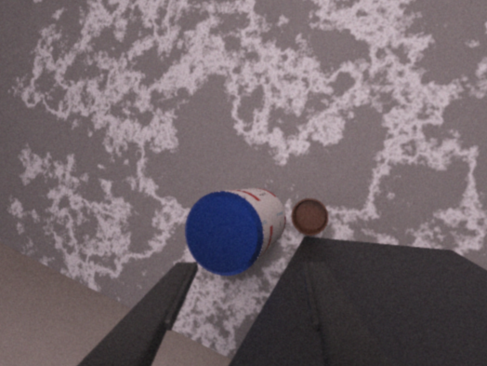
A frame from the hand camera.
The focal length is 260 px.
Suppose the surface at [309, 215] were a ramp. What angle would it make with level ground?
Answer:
0 degrees
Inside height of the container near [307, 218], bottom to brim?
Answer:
1.5 cm
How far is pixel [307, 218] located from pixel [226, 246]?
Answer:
12.0 cm
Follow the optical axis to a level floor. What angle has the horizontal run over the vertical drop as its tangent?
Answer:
20 degrees
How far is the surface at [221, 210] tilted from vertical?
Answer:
90 degrees
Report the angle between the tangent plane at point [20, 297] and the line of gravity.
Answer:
0 degrees
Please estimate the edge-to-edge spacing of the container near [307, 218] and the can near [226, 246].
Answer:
0.9 cm
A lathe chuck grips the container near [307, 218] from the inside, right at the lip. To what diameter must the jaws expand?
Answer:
3.8 cm
